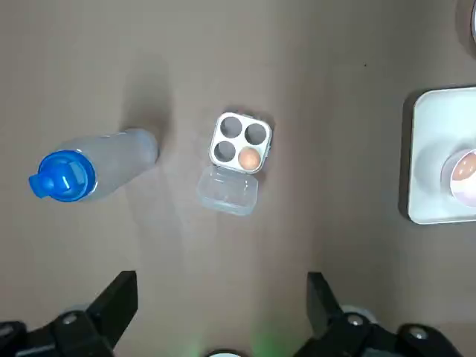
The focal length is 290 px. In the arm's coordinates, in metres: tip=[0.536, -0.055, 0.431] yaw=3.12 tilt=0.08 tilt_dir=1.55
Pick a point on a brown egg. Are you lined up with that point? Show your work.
Brown egg: at (248, 158)
Spot straight below the gripper: (238, 165)
Offset right in the image: about 0.019 m
Offset up in the image: about 0.016 m
Image right, in the arm's axes = (cos(yaw), sin(yaw)) = (cos(3.12), sin(3.12)) = (-1.000, 0.022)
Image up, in the arm's axes = (-sin(yaw), cos(yaw)) = (-0.022, -1.000)
Move = offset right * image right + offset up * image up = 0.019 * (-1.000, 0.022) + 0.016 * (-0.022, -1.000) = (-0.019, -0.016) m
Target = tip + move = (0.536, -0.055) + (-0.019, -0.016) = (0.517, -0.071) m
Length of the move = sqrt((-0.019)^2 + (-0.016)^2) = 0.025 m
Lined up (within 0.02 m)? 0.025 >= 0.02, so no
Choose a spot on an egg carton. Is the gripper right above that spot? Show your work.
Egg carton: at (239, 132)
Spot straight below the gripper: (238, 165)
Offset right in the image: about 0.002 m
Offset up in the image: about 0.062 m
Image right, in the arm's axes = (cos(yaw), sin(yaw)) = (cos(3.12), sin(3.12)) = (-1.000, 0.022)
Image up, in the arm's axes = (-sin(yaw), cos(yaw)) = (-0.022, -1.000)
Move = offset right * image right + offset up * image up = 0.002 * (-1.000, 0.022) + 0.062 * (-0.022, -1.000) = (-0.003, -0.062) m
Target = tip + move = (0.536, -0.055) + (-0.003, -0.062) = (0.533, -0.117) m
Length of the move = sqrt((-0.003)^2 + (-0.062)^2) = 0.062 m
Lined up (within 0.02 m)? 0.062 >= 0.02, so no
